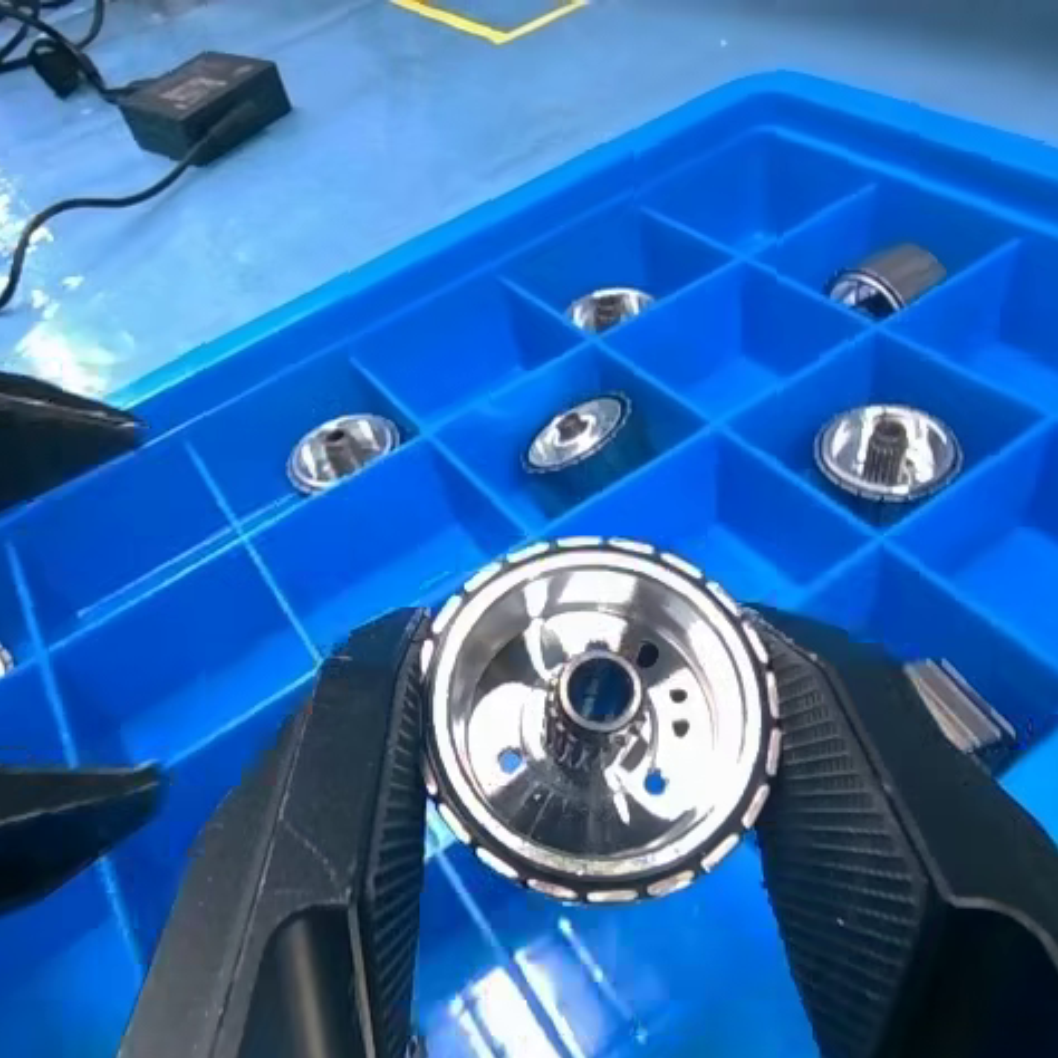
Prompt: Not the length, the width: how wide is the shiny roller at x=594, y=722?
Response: 4cm.

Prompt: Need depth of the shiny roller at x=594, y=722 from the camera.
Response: 9cm.

